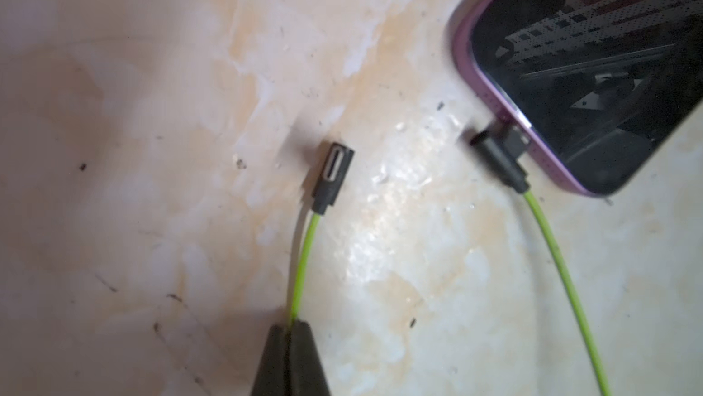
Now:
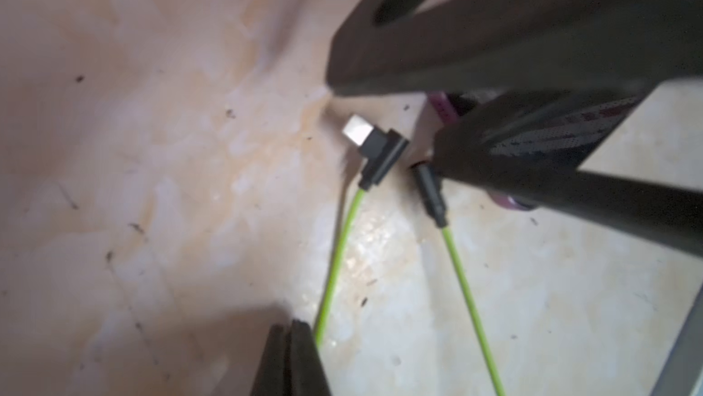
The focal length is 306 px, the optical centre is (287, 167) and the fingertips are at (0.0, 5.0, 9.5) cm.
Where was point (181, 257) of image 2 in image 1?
[222, 315]
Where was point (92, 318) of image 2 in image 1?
[155, 381]
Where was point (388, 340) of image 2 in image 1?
[443, 353]
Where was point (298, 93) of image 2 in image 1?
[310, 122]
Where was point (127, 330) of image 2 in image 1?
[189, 386]
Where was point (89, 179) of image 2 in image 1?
[119, 262]
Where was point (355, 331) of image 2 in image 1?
[407, 351]
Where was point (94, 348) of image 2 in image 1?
out of view
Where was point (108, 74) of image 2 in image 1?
[108, 154]
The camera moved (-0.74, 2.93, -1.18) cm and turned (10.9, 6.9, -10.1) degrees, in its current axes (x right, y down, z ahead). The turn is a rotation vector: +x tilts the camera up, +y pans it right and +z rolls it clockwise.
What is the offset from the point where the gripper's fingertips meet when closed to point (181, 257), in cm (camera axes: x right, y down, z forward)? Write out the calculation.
In image 1: (222, 315)
Lens distortion: small
Without the rotation = (222, 315) rotated by (-10.9, -6.9, 10.1) degrees = (136, 383)
Disparity in y = 383 - 257 = 126 px
Pixels from centre = 383 - 167 = 216 px
Depth = (focal length · move down - pixels from centre · move ahead) / disparity = (306 · 2.93 - 216 · (-1.18)) / 126 = (896.58 - (-254.88)) / 126 = 1151.46 / 126 = 9.1 cm
Right of the camera ≈ -3.2 cm
Down from the camera ≈ 2.5 cm
Offset = (right, down, depth) - fingertips = (-3.2, 2.5, 9.1) - (0.0, 5.0, 9.5) = (-3.2, -2.5, -0.4) cm
Would closing now pinch that exact spot? no
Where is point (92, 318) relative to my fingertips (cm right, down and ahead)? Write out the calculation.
In image 1: (155, 381)
Lens distortion: small
Without the rotation = (155, 381) rotated by (-10.9, -6.9, 10.1) degrees = (28, 466)
Disparity in y = 466 - 318 = 148 px
Pixels from centre = 466 - 167 = 299 px
Depth = (focal length · move down - pixels from centre · move ahead) / disparity = (306 · 2.93 - 299 · (-1.18)) / 148 = (896.58 - (-352.82)) / 148 = 1249.4 / 148 = 8.4 cm
Right of the camera ≈ -5.4 cm
Down from the camera ≈ 3.9 cm
Offset = (right, down, depth) - fingertips = (-5.4, 3.9, 8.4) - (0.0, 5.0, 9.5) = (-5.4, -1.1, -1.1) cm
Would closing now pinch that exact spot? no
